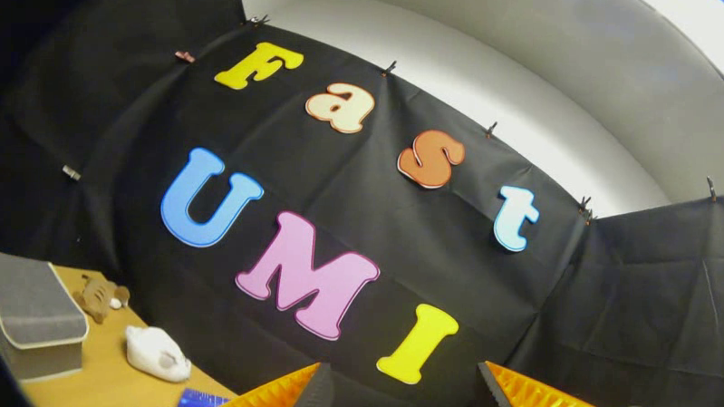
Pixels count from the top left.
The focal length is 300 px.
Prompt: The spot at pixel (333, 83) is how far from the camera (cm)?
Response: roughly 110.5 cm

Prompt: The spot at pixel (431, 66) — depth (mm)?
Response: roughly 1360 mm

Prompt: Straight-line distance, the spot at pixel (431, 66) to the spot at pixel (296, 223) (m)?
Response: roughly 1.131 m

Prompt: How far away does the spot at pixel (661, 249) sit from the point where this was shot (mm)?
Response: roughly 625 mm

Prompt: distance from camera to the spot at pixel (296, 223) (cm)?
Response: roughly 89.6 cm

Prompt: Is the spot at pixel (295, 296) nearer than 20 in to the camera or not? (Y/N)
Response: N

